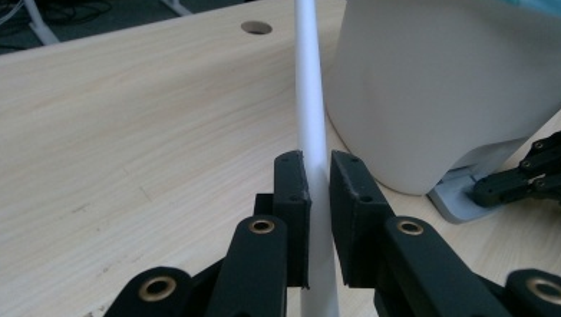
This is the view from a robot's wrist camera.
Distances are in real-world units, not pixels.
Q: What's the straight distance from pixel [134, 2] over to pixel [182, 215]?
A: 2178 mm
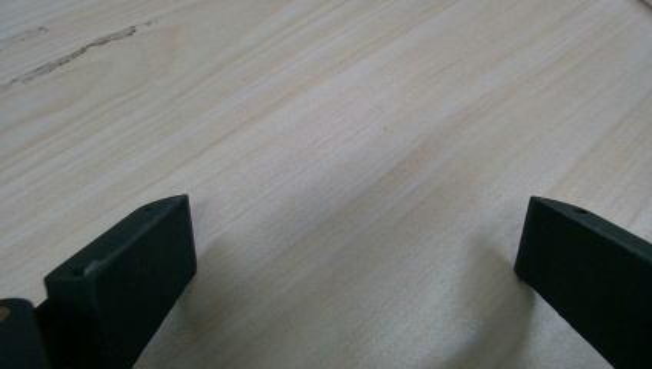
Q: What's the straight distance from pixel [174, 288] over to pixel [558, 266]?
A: 86 mm
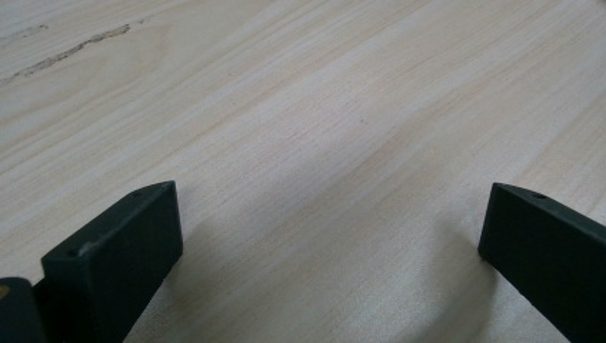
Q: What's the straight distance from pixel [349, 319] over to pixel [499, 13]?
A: 158 mm
